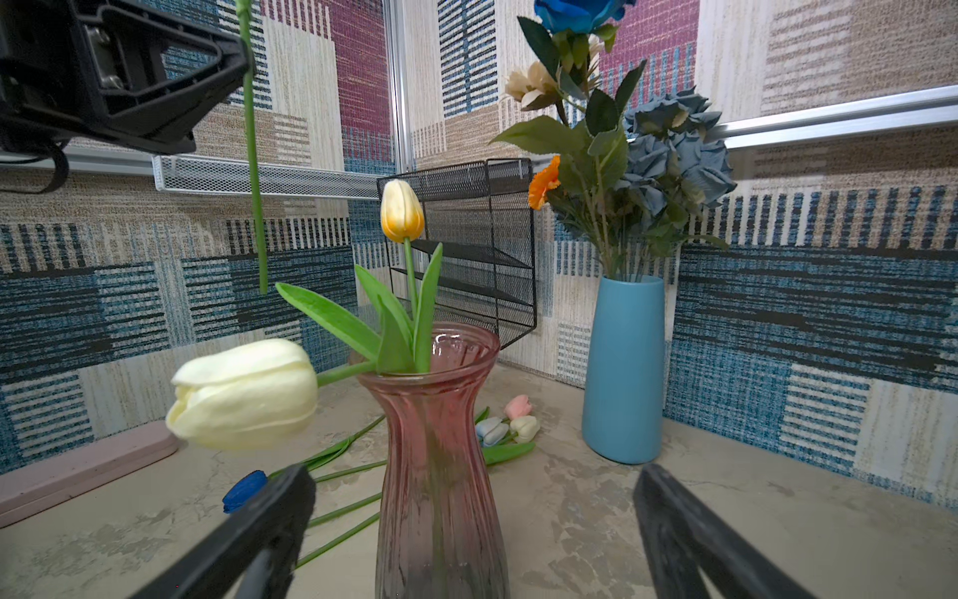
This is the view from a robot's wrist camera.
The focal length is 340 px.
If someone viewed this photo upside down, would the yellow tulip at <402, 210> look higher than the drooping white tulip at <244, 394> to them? No.
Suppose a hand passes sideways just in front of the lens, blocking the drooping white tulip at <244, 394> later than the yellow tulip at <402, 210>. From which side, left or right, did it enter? Right.
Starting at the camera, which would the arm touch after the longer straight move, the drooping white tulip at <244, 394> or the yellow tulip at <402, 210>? The yellow tulip.
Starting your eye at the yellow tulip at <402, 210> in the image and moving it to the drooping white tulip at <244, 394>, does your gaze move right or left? Left.
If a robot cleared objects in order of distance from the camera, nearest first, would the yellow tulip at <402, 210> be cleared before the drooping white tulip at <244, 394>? No.
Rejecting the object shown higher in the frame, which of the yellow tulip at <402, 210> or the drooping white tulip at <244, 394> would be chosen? The drooping white tulip.
